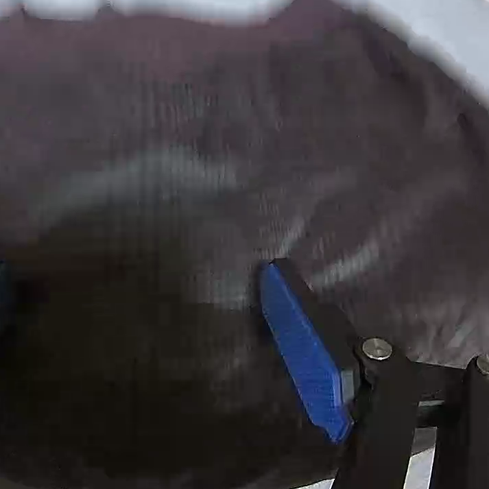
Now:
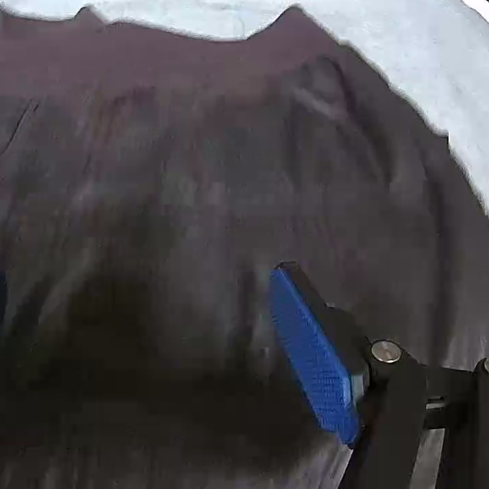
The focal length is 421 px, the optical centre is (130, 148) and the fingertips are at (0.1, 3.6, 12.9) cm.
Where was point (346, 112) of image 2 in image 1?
[374, 77]
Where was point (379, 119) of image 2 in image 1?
[409, 82]
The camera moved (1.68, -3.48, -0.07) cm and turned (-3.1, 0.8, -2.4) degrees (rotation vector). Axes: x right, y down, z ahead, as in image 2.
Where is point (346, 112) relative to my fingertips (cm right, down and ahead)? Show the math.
Same point in image 1: (374, 77)
Lens distortion: too large to triangulate
Depth ≈ 20.8 cm
Right of the camera ≈ 11.8 cm
Down from the camera ≈ -2.0 cm
Offset = (right, down, depth) - fingertips = (11.8, -2.0, 20.8) - (0.1, 3.6, 12.9) = (11.7, -5.6, 7.9) cm
If I closed now, would that point be between the fingertips? no
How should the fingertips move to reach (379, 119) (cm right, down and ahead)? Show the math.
Same point in image 1: (409, 82)
Lens distortion: too large to triangulate
Depth ≈ 19.7 cm
Right of the camera ≈ 13.3 cm
Down from the camera ≈ -1.5 cm
Offset = (right, down, depth) - fingertips = (13.3, -1.5, 19.7) - (0.1, 3.6, 12.9) = (13.2, -5.1, 6.8) cm
If I closed now, would that point be between the fingertips? no
